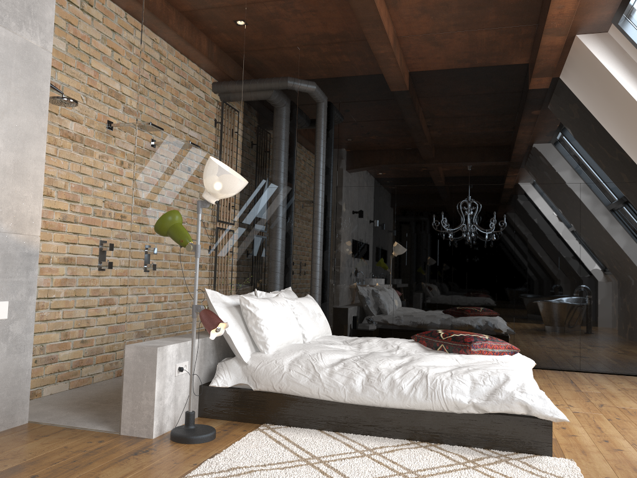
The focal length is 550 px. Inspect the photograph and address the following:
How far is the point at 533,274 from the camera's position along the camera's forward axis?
5998mm

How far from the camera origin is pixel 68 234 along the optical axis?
4153 mm

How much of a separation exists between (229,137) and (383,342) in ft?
6.62

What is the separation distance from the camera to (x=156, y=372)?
3.04 meters

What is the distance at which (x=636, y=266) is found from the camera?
18.8 feet

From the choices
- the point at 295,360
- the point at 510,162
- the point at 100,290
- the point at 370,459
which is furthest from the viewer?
the point at 510,162

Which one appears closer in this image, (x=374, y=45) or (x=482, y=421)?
(x=482, y=421)

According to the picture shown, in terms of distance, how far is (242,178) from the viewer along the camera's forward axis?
3.26 metres

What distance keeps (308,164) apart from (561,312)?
3.34 metres

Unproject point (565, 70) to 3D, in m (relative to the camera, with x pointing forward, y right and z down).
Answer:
(5.79, 2.60, -1.77)

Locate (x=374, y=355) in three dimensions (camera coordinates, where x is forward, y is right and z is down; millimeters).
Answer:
(3588, 366, 759)

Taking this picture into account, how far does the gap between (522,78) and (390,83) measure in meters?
1.47

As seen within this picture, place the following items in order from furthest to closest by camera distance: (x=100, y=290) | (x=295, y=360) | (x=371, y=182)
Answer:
(x=371, y=182) > (x=100, y=290) > (x=295, y=360)

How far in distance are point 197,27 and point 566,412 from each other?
149 inches

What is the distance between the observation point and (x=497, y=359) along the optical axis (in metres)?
3.66

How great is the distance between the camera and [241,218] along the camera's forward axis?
15.1ft

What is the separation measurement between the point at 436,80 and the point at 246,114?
2.79m

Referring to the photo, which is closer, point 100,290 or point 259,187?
point 100,290

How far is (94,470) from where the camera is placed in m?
2.51

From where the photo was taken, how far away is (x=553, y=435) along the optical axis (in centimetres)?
333

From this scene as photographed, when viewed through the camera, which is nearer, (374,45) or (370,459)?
(370,459)

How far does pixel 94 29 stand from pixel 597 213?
517 centimetres

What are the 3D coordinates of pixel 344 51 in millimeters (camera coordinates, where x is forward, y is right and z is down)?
(6028, 289, -2043)
